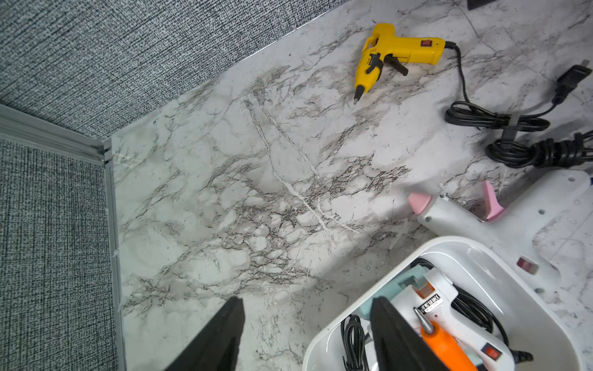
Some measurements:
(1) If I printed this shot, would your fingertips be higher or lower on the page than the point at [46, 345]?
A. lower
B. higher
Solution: B
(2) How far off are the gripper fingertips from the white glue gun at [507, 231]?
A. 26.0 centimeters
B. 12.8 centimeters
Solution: A
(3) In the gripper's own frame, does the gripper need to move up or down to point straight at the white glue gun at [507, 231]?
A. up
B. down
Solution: B
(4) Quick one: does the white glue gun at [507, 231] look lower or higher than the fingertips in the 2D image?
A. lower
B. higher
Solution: B
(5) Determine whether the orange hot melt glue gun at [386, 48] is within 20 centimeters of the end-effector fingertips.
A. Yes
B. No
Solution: B
